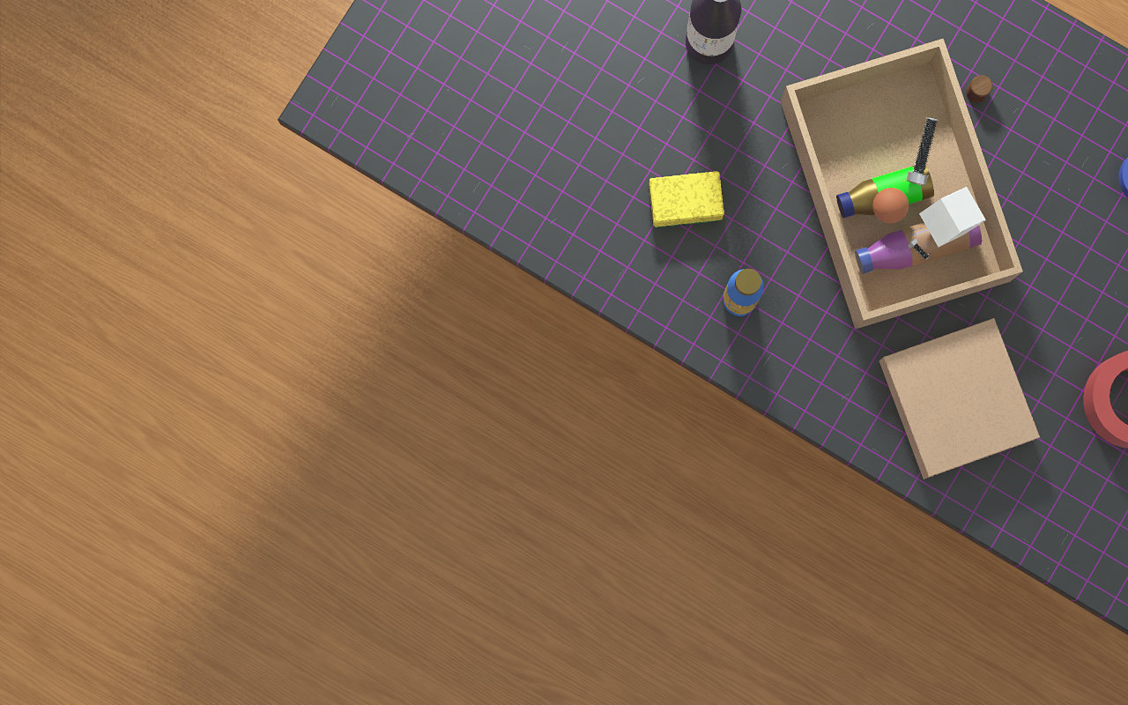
> Does the spot at pixel (351, 687) appear deeper in the image than the bottle located at (743, 292)?
yes
> How far back from the lens is the bolt located at (923, 154)? Answer in feet. Roughly is fine.
8
> What's the camera's distance to the spot at pixel (820, 458)? Answer in feet. Roughly is fine.
10
> Which is closer to the camera if you compare the spot at pixel (870, 122) and the spot at pixel (384, 551)?
spot at pixel (870, 122)
